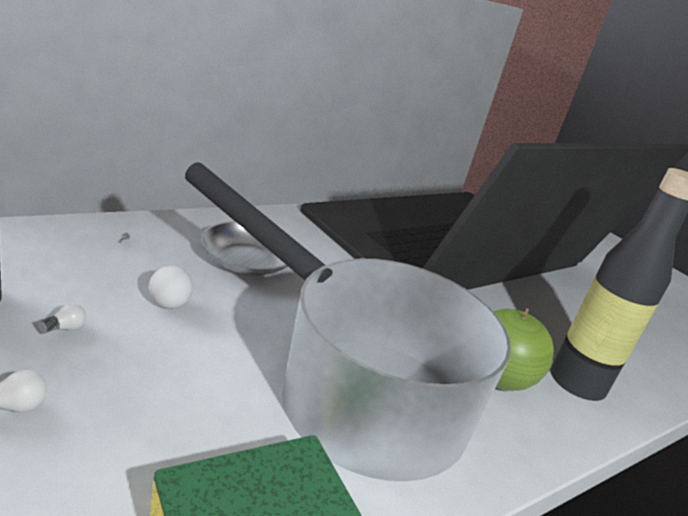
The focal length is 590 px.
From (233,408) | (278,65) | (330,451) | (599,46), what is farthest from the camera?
(599,46)

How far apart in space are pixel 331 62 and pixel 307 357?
2.284 ft

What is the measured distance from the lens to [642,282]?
0.519 meters

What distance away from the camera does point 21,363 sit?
1.510 ft

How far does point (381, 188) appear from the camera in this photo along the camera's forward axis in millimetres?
1213

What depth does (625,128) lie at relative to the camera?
0.999m

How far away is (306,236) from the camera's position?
2.484ft

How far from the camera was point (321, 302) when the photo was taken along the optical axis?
520 mm

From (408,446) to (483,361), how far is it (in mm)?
117

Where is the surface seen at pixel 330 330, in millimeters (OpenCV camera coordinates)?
(-12, 68, 551)

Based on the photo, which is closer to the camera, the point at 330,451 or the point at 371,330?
the point at 330,451

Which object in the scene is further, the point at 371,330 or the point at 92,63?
the point at 92,63

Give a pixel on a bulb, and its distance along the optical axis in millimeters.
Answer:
[64,319], 491 millimeters

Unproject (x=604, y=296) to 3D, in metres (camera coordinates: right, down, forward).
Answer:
(0.242, 0.036, 0.543)

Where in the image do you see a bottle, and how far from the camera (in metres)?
[624,293], 0.529 metres

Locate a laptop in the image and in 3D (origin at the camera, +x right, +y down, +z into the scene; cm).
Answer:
(508, 215), at (17.3, -4.5, 61.9)

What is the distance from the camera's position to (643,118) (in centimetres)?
97.2

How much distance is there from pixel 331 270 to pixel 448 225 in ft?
1.308

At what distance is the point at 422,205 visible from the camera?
36.04 inches

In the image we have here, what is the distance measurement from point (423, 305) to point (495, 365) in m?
0.101
